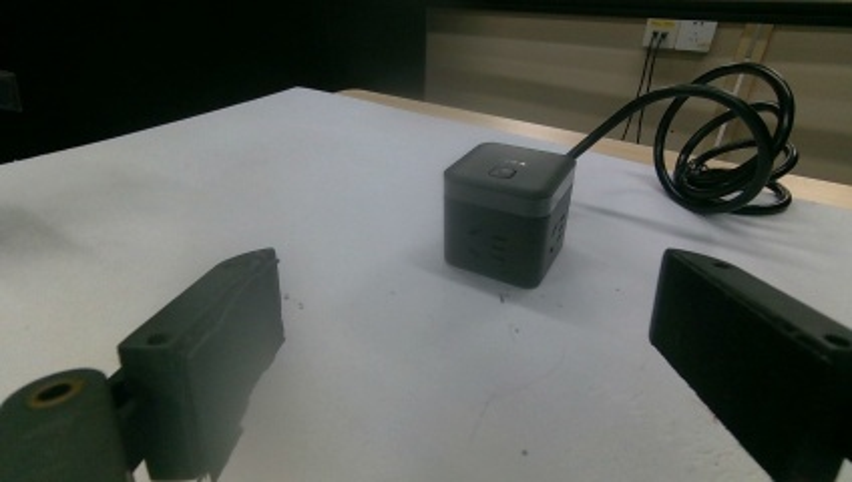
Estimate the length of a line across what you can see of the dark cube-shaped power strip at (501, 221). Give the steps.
True size ≈ 7.6 cm
Endpoints: (492, 277), (514, 146)
Apparent size = √((514 - 492)² + (277 - 146)²) = 133 px
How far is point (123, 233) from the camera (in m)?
0.299
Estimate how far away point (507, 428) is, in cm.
16.8
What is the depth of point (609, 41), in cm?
129.1
